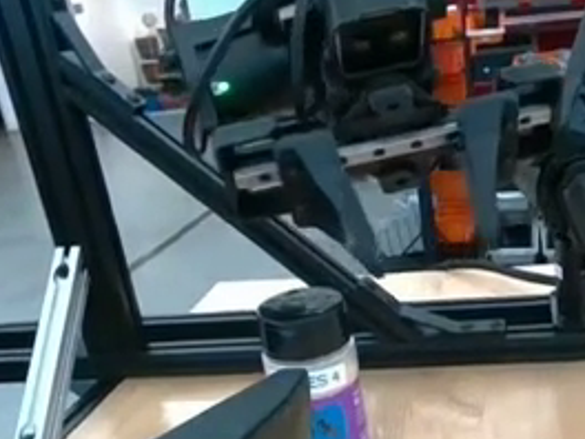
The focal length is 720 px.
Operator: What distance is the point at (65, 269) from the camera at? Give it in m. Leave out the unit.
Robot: 0.545
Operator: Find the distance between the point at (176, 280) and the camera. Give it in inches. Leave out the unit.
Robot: 122.5
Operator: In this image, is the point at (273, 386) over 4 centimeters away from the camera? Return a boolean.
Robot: true
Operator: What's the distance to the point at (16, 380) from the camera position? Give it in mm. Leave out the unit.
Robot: 603
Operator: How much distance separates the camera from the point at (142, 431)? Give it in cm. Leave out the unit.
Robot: 49.5
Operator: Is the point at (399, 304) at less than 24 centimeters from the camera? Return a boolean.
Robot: false
